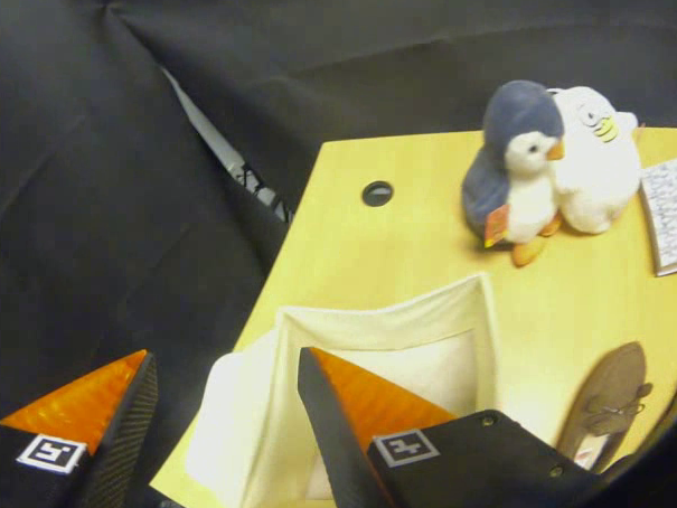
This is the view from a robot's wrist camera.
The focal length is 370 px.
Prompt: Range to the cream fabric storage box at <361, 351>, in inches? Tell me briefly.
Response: The camera is separated from the cream fabric storage box at <361, 351> by 18.1in.

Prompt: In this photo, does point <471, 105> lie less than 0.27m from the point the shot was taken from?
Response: No

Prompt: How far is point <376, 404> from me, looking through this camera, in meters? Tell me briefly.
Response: Point <376, 404> has a depth from the camera of 0.110m.

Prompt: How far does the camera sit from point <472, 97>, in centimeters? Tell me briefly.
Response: Point <472, 97> is at a depth of 61.3cm.

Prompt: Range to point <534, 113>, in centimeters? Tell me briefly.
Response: Point <534, 113> lies at roughly 31.5cm from the camera.

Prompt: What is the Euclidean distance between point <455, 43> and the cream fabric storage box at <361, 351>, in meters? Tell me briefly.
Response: From point <455, 43> to the cream fabric storage box at <361, 351> it is 0.575m.

